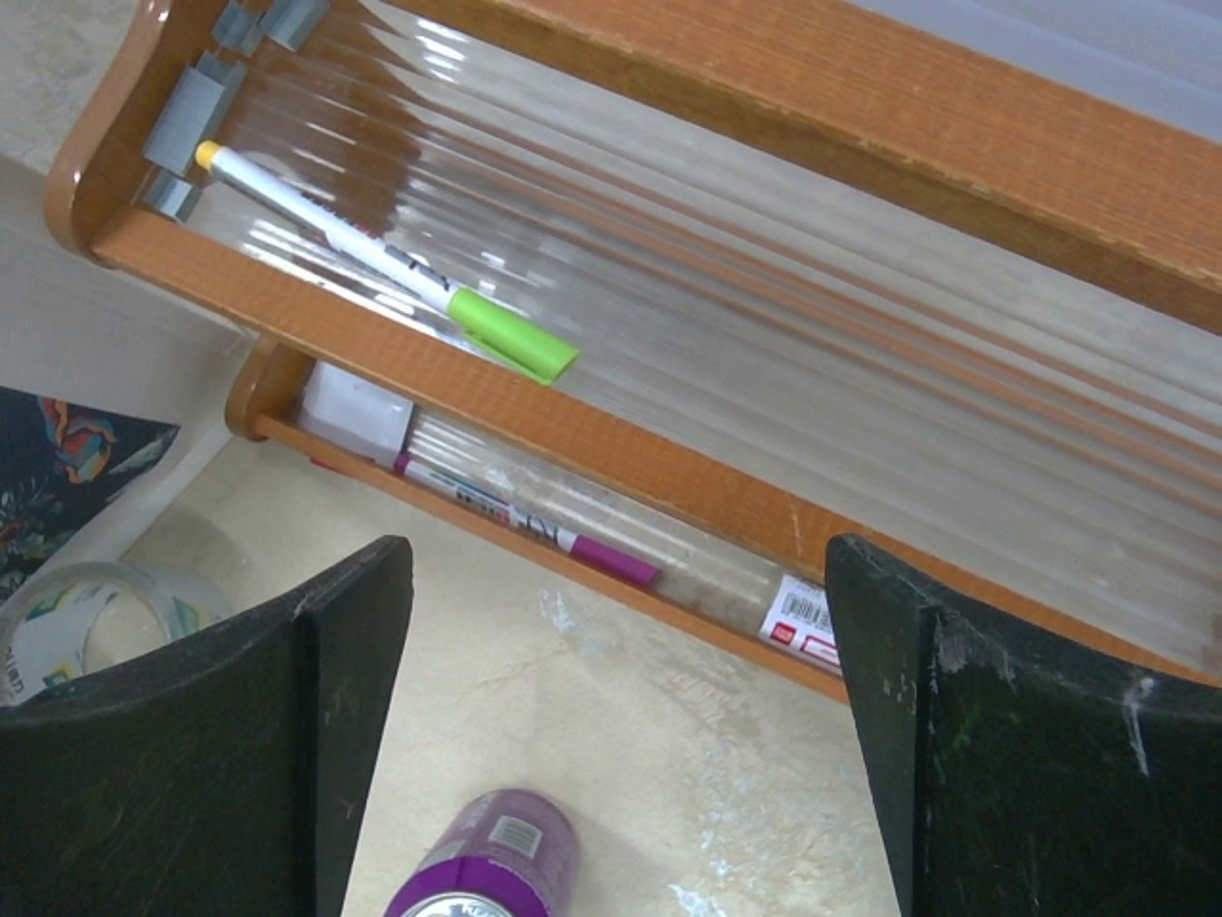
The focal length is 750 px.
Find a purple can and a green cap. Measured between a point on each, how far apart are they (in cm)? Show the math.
Purple can: pixel (503, 860), depth ≈ 27.4 cm
Green cap: pixel (493, 329), depth ≈ 22.6 cm
Offset in the image plane ≈ 18.6 cm
Depth offset = 27.4 − 22.6 = 4.8 cm
Straight-line distance = √(offset in the image plane² + depth offset²) = √(18.6² + 4.8²) = 19.2 cm
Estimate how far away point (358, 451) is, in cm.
37.9
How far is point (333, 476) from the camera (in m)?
0.392
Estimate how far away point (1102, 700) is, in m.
0.067
